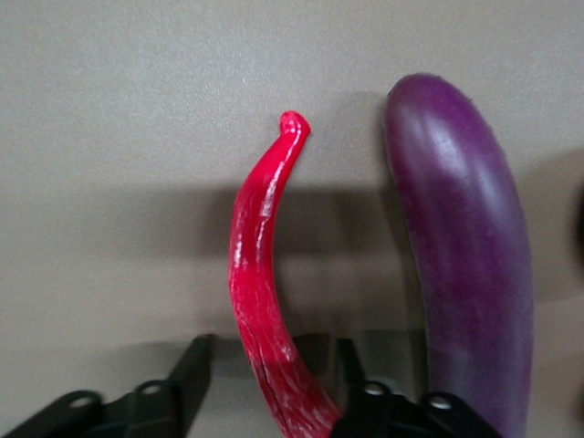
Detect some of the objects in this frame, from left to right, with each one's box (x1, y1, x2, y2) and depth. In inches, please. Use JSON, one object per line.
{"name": "red chili pepper", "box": [229, 111, 339, 438], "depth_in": 5.6}
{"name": "purple eggplant", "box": [384, 74, 533, 438], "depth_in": 4.5}

